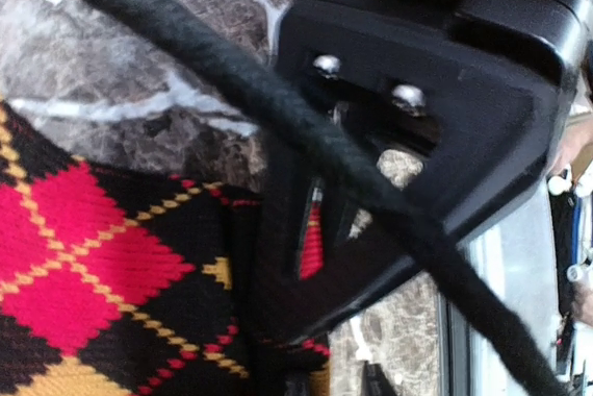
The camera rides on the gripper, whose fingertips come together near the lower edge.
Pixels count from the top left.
In the end effector frame, the vertical misalignment between the approach axis and the knit at (126, 266) is 45 millimetres up.
Lining my fingers up with the knit at (126, 266) takes a sideways move of 45 millimetres left.
